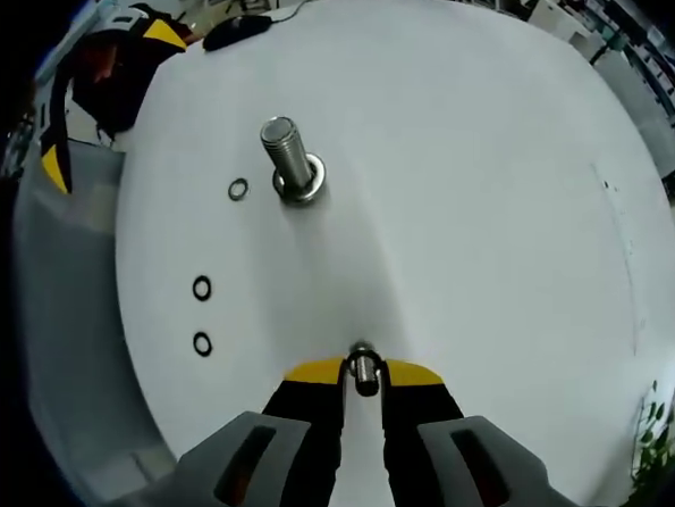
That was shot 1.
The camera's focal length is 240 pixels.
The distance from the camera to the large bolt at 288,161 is 12.1 cm.
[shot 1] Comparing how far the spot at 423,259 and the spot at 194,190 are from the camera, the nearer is the spot at 423,259.
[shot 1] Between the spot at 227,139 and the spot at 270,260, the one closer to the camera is the spot at 270,260.
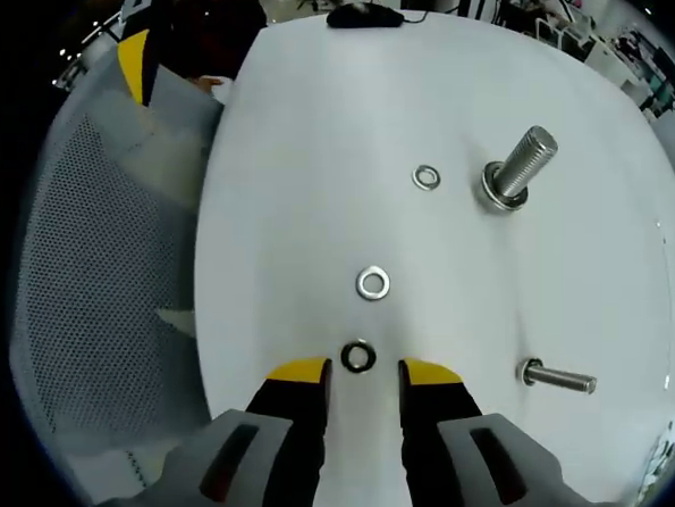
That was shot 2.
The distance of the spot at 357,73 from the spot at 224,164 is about 15.5 cm.
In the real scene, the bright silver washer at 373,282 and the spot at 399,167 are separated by 8.0 cm, point to point.
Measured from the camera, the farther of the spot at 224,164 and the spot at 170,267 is the spot at 224,164.
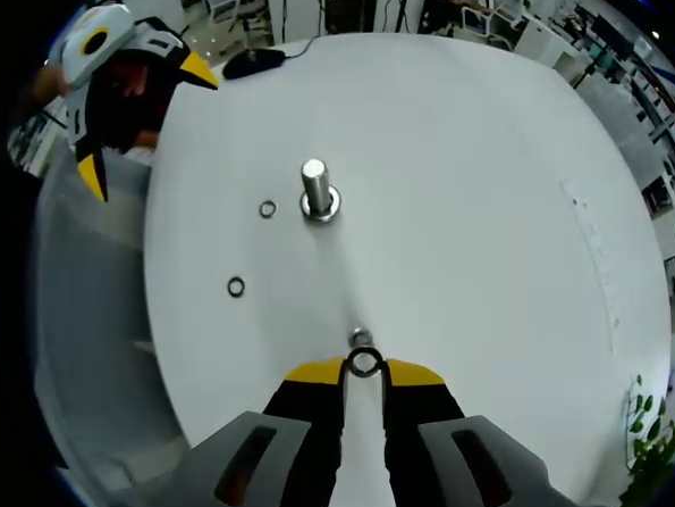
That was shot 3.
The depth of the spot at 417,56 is 31.7 cm.
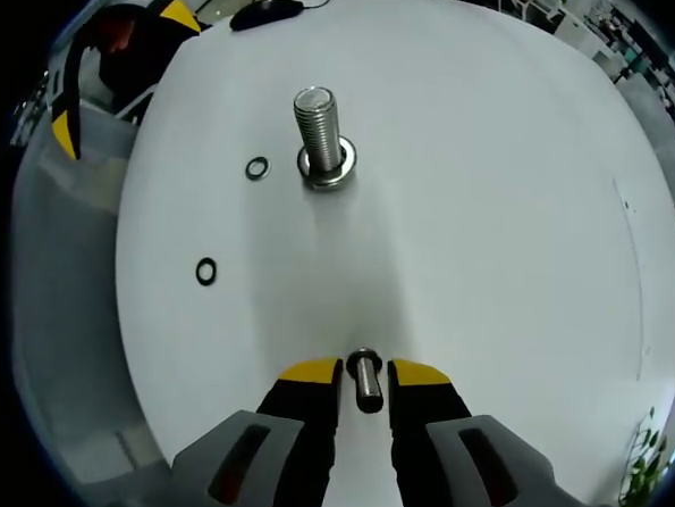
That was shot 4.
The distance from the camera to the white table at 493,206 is 14.0 cm.
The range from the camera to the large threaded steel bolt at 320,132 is 10.2 cm.
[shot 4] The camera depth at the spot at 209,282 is 14.6 cm.
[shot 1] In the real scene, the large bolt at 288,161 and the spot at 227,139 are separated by 11.3 cm, point to point.
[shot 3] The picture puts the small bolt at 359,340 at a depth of 18.8 cm.
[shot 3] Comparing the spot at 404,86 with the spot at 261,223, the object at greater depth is the spot at 404,86.
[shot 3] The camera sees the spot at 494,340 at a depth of 18.2 cm.
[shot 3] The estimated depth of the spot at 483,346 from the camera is 18.2 cm.
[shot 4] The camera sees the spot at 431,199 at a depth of 14.5 cm.
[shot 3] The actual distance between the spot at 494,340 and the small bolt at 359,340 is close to 13.1 cm.
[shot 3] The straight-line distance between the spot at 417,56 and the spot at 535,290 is 43.2 cm.
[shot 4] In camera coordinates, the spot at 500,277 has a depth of 13.1 cm.
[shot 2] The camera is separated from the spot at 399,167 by 15.3 cm.
